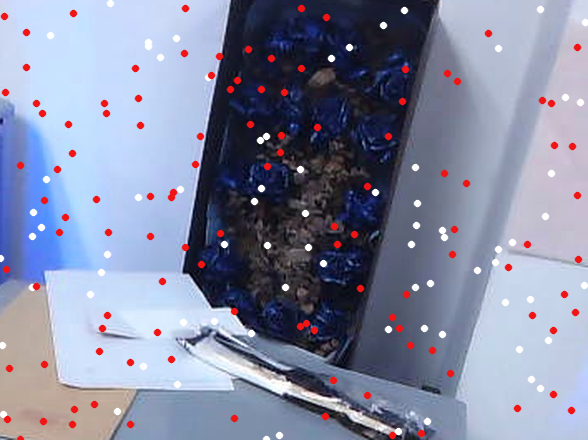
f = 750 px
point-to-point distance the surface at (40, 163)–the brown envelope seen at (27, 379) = 50.5 centimeters
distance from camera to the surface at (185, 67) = 93.9 centimeters
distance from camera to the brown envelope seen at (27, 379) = 57.1 centimeters
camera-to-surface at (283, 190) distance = 85.0 centimeters
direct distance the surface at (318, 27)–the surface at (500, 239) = 30.8 centimeters
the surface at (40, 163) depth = 101.6 centimeters
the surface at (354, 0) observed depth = 83.5 centimeters
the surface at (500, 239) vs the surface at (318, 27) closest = The surface at (500, 239)
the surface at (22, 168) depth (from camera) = 102.3 centimeters
